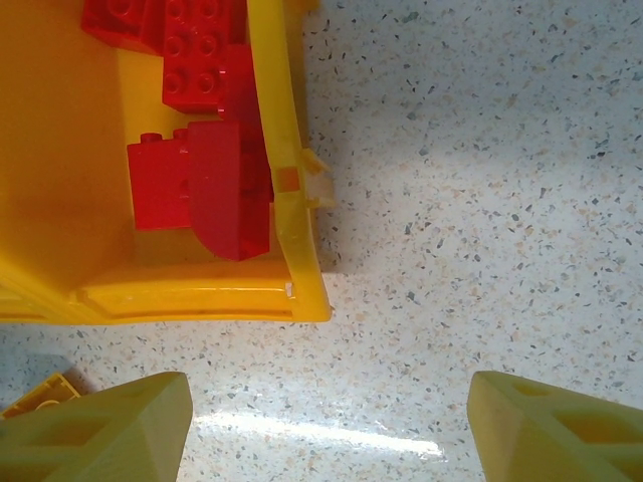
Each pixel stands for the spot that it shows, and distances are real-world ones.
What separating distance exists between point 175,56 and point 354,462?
21.5cm

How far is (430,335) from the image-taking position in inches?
7.44

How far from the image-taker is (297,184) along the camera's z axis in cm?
11.6

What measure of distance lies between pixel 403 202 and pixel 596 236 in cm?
8.5

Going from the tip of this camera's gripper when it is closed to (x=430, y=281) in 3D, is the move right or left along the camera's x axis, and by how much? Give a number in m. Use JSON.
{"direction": "right", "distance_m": 0.050}

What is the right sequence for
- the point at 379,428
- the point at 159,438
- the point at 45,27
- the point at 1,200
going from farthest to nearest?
the point at 379,428
the point at 45,27
the point at 1,200
the point at 159,438

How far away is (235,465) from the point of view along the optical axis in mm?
215

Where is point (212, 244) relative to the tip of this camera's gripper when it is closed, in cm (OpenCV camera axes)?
(-3.9, -3.5, 4.1)

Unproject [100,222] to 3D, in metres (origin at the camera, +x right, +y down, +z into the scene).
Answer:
(-0.106, -0.011, 0.186)

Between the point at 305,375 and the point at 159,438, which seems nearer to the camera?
the point at 159,438

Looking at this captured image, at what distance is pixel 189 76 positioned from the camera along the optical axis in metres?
0.177

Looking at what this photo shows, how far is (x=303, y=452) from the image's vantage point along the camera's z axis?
0.207 meters

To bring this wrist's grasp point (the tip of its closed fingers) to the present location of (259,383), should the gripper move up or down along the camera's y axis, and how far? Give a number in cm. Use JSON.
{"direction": "down", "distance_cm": 3.9}

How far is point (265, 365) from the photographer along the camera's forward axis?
8.14 inches

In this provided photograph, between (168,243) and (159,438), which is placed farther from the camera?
(168,243)

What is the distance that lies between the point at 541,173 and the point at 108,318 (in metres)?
0.206

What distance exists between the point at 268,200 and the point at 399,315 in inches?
3.44

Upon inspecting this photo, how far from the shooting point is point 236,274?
6.33 inches

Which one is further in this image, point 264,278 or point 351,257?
point 351,257

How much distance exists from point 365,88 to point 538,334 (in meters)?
0.139

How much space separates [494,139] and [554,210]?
41mm

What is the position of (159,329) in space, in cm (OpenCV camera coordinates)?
(-9.1, 4.7, 21.7)

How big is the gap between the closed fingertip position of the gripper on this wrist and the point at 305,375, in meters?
0.115

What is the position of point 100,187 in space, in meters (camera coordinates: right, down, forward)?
(-0.106, -0.028, 0.187)

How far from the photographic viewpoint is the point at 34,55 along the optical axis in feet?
0.510

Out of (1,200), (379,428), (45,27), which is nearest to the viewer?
(1,200)

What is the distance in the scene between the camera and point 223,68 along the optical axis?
0.536ft
